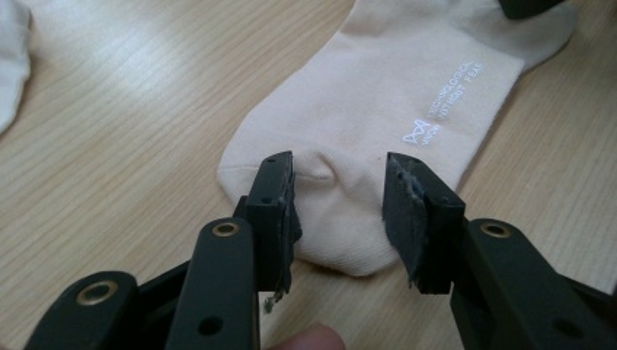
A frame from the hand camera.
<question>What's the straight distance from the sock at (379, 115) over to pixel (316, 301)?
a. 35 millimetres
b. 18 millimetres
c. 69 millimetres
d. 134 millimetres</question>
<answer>c</answer>
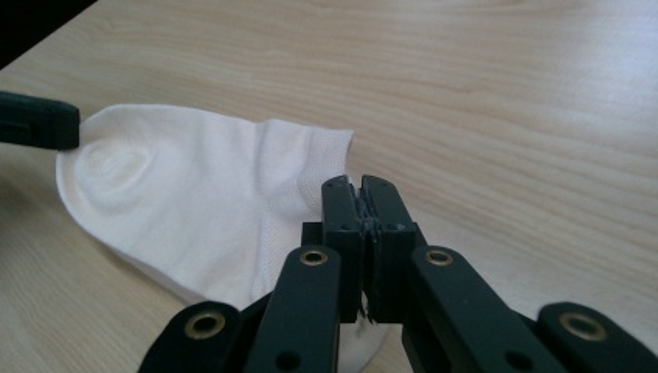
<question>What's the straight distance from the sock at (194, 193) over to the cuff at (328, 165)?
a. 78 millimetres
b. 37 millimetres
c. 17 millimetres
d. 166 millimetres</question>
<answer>a</answer>
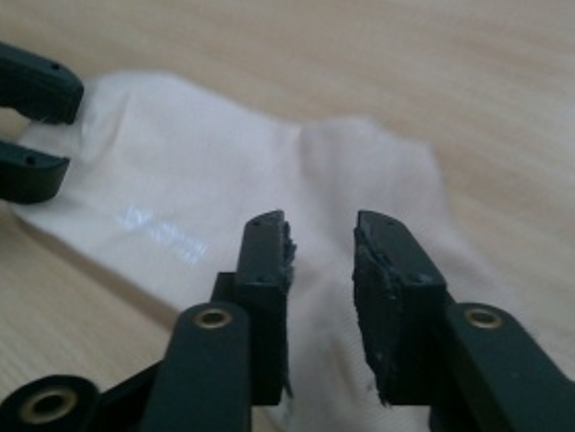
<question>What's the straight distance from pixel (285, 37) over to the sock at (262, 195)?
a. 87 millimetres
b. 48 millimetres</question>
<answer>a</answer>
